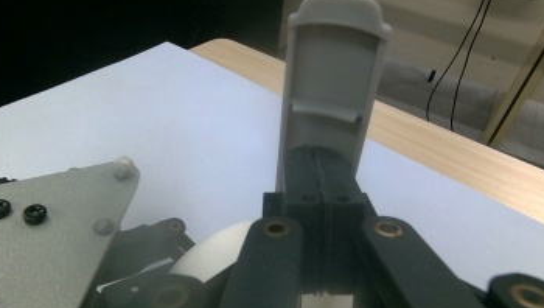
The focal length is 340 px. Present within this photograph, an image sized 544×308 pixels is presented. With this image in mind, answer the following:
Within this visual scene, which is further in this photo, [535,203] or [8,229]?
[535,203]

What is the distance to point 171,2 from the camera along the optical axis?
88.5cm

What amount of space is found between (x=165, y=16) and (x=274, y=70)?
0.564m

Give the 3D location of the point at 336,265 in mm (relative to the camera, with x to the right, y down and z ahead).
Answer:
(15, 27, 80)

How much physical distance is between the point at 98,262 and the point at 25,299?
0.045 ft

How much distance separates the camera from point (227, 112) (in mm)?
361

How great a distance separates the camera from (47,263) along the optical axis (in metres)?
0.072

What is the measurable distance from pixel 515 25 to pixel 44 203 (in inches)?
55.26

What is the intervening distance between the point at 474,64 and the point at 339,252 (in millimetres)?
1412

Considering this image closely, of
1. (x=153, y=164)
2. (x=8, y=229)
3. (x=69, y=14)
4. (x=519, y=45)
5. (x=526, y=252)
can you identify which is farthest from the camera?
(x=519, y=45)

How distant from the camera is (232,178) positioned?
292 millimetres

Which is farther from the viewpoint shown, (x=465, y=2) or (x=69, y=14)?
(x=465, y=2)

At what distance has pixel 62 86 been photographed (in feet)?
1.290

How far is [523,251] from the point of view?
0.242 m

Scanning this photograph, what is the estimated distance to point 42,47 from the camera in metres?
0.696

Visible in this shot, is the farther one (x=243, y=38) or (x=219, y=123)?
(x=243, y=38)

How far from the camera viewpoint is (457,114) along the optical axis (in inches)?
60.44

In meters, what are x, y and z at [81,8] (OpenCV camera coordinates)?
(-0.403, -0.308, 0.721)

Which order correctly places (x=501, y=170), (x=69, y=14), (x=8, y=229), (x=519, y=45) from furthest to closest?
(x=519, y=45) → (x=69, y=14) → (x=501, y=170) → (x=8, y=229)

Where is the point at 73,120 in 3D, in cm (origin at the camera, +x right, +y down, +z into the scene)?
(-20.1, -3.4, 34.7)

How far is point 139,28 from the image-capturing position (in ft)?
2.773

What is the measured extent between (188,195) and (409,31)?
127.2cm

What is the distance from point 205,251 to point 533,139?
5.942 ft
